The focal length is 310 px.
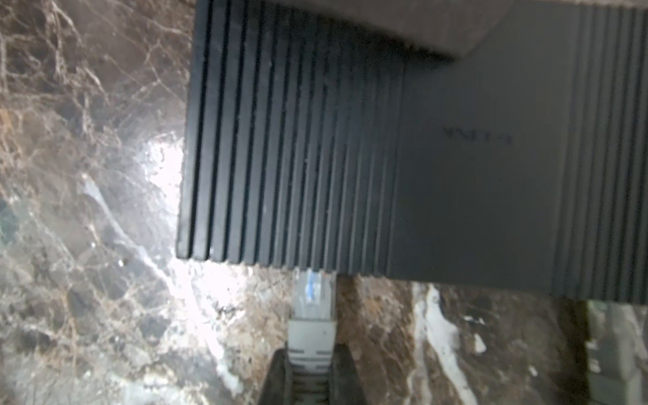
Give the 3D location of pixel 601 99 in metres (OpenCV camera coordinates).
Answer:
(0.065, -0.023, 0.074)

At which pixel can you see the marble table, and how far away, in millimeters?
[35, 151], 97 millimeters

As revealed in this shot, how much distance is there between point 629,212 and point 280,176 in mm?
81

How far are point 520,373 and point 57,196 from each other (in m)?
0.159

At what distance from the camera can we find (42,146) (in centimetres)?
9.7

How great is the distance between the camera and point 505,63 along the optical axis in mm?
73

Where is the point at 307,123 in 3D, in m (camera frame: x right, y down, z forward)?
(-0.004, -0.017, 0.070)

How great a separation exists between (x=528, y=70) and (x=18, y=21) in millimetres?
151

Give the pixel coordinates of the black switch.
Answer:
(470,151)

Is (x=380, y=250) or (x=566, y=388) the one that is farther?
(x=566, y=388)

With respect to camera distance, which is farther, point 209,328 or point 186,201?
point 209,328

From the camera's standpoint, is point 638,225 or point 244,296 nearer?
point 638,225

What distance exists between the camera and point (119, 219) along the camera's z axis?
9.9 centimetres

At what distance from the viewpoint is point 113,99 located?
97mm

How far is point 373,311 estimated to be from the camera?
0.337ft

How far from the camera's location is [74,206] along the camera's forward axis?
3.89 inches

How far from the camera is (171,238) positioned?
0.100m

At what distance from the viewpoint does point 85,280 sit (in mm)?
101

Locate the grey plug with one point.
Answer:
(312,319)

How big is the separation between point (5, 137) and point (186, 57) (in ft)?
0.210
